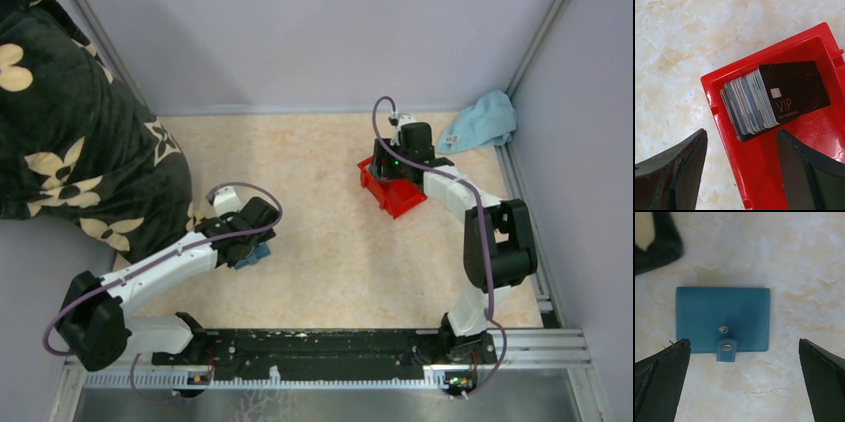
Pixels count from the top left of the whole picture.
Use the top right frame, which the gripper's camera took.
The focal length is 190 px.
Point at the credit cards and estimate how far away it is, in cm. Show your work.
Pixel: (750, 107)
Edge pixels: (761, 65), (786, 122)
Apparent size = √((786 - 761)² + (122 - 65)²) = 62 px
Physical size ≈ 5.6 cm
Distance = focal length · physical size / apparent size = 190 · 5.6 / 62 = 17.2 cm
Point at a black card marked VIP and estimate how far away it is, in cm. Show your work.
Pixel: (794, 90)
Edge pixels: (761, 64), (785, 122)
Apparent size = √((785 - 761)² + (122 - 64)²) = 63 px
Physical size ≈ 5.6 cm
Distance = focal length · physical size / apparent size = 190 · 5.6 / 63 = 16.9 cm
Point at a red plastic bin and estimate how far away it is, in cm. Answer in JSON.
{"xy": [824, 144], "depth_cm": 22.2}
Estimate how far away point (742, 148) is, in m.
0.185
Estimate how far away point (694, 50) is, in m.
0.267
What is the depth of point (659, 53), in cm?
28.3
